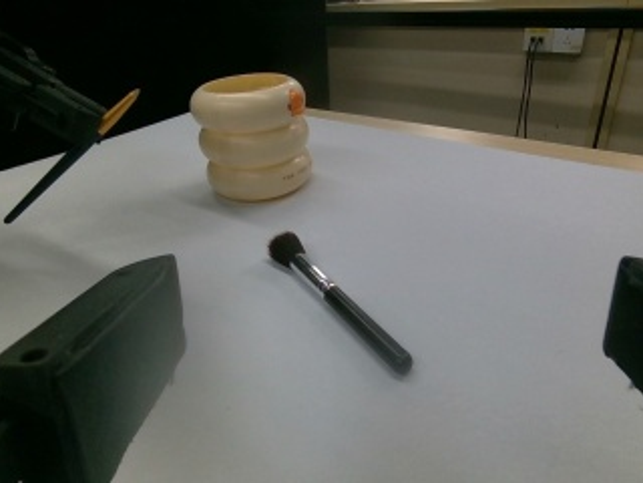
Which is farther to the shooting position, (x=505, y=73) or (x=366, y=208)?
(x=505, y=73)

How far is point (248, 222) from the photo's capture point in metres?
0.382

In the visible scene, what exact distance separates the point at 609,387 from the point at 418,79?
1.569 meters

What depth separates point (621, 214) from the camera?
1.076ft

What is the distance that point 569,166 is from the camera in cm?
41.4

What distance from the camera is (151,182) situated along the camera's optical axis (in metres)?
0.480

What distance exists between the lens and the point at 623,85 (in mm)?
1255

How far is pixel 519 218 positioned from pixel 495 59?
1.299m

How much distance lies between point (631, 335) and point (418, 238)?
25.7 centimetres

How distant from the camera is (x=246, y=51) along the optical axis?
50.74 inches

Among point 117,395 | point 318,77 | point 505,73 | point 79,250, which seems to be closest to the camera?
point 117,395

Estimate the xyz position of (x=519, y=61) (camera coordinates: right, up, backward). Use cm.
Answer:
(64.8, 58.9, -137.9)

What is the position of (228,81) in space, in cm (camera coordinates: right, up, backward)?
(-8.9, 15.4, -42.7)

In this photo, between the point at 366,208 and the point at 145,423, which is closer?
the point at 145,423

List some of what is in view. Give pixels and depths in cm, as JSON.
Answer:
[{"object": "black brush", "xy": [338, 302], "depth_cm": 26.0}]

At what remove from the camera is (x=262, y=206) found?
0.404 meters

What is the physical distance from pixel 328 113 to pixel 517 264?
495 mm

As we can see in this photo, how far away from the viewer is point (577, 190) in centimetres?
37.0
